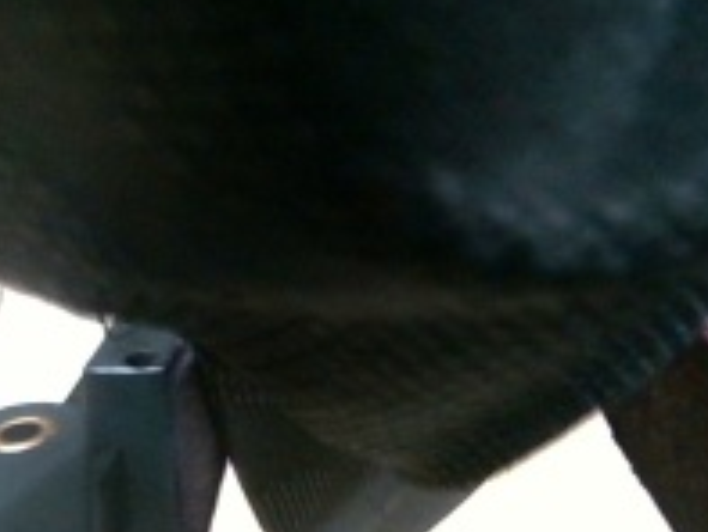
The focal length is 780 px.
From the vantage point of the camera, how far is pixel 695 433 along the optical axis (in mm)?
85

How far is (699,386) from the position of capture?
8.4cm

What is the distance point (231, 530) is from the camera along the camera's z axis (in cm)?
31.5

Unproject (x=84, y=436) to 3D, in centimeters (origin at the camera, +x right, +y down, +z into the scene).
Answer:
(-2.4, 1.5, 7.0)

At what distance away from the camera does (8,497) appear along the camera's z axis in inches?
2.42

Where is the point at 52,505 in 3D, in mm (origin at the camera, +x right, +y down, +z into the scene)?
(-24, 19, 61)

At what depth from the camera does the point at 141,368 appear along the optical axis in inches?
2.95

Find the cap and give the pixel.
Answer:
(339,91)

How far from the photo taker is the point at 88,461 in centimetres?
6.7

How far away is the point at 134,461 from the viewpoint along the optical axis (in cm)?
7.5

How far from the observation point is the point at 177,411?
0.250ft
